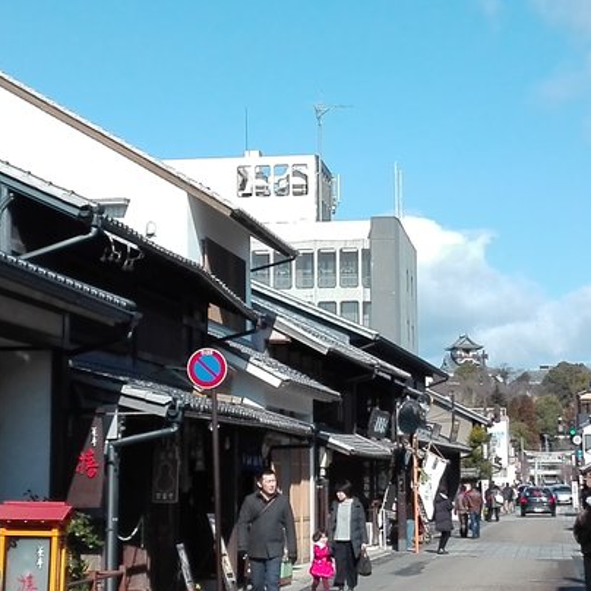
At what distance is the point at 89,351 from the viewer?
17.0m

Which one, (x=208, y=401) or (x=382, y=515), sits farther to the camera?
(x=382, y=515)

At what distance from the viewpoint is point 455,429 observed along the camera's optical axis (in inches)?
2743

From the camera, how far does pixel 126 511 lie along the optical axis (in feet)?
62.9

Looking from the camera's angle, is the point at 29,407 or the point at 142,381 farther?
the point at 142,381

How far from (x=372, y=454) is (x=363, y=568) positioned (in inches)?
427

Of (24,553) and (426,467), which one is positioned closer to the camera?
(24,553)

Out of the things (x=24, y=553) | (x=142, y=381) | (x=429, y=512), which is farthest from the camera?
(x=429, y=512)

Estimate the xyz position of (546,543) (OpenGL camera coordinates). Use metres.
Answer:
(7.70, -7.61, -42.83)

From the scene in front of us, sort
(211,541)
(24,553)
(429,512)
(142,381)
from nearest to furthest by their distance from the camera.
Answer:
1. (24,553)
2. (142,381)
3. (211,541)
4. (429,512)

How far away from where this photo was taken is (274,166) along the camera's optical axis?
255 feet

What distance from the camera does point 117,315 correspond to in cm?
1587

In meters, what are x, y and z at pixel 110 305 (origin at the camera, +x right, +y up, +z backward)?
(-2.04, -0.10, -15.38)

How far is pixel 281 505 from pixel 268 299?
2189 cm

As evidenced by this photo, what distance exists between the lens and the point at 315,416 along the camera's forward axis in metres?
35.1

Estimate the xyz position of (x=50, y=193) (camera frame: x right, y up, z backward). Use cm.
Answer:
(-299, 124, -1703)

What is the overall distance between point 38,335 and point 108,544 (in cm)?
256

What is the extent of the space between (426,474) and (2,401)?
27793 mm

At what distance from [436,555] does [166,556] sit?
55.7 ft

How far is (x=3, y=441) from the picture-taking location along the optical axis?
1551cm

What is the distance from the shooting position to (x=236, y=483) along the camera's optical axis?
2429 centimetres

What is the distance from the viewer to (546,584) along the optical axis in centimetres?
2556

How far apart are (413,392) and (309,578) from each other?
21551 mm
